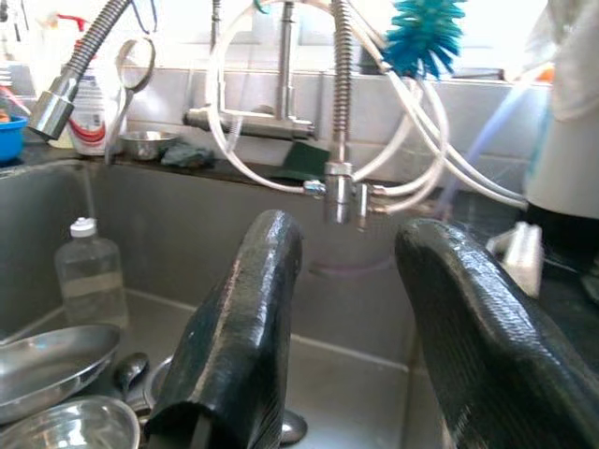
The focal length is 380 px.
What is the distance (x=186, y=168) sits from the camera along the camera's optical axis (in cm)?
51.5

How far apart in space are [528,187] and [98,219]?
581 mm

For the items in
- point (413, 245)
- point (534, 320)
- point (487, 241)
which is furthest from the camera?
point (487, 241)

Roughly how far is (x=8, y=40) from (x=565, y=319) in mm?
832

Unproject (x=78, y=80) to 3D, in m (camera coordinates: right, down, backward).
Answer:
(-0.182, -0.116, -0.309)

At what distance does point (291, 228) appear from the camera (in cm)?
9.1

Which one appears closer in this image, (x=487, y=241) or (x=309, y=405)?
(x=487, y=241)

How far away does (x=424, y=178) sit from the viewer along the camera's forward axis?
321 mm

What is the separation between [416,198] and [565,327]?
0.484 feet

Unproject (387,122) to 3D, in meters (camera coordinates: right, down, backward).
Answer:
(0.110, -0.118, -0.446)

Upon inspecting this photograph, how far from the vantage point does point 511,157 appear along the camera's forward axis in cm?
39.6

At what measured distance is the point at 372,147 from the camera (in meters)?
0.46

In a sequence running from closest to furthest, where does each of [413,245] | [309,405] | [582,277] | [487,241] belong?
[413,245], [582,277], [487,241], [309,405]

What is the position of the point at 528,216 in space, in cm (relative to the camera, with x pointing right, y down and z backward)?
(20.9, -0.3, -33.1)

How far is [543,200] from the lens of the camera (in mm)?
309

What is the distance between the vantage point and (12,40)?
2.027ft

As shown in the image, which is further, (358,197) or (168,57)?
(168,57)

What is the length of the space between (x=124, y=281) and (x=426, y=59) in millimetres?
548

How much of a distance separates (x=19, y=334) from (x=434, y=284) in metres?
0.62

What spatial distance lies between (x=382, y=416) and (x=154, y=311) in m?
0.36

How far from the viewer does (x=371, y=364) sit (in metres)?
0.49

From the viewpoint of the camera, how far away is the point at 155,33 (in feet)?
1.84
